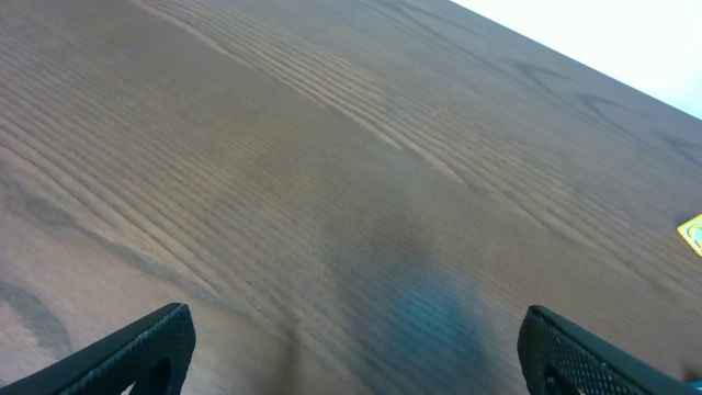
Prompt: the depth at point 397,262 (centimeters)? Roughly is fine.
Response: About 24 centimeters.

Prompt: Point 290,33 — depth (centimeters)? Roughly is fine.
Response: 38 centimeters.

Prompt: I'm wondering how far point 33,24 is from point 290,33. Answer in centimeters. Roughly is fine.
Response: roughly 22 centimeters

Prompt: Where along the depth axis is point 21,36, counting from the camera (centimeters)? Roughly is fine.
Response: Close to 28 centimeters.

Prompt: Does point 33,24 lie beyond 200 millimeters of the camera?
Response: Yes

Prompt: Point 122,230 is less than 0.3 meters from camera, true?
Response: Yes

